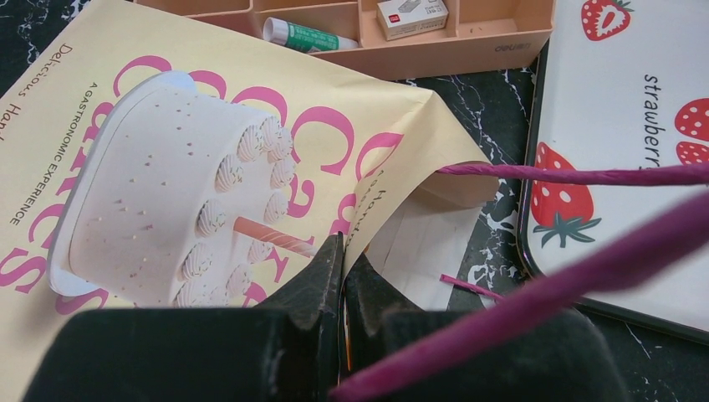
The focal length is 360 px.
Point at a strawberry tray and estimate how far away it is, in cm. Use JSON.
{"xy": [621, 113], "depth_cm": 31.0}
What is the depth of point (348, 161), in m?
0.174
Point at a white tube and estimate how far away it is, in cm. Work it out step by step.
Location: (303, 39)
Endpoints: (263, 28), (339, 49)
Span in the image = √((339 - 263)² + (49 - 28)²) = 79 px
Physical span ≈ 6.3 cm
Depth = focal length · physical span / span in the image = 360 · 6.3 / 79 = 28.7 cm
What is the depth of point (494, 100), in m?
0.321
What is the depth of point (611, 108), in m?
0.312
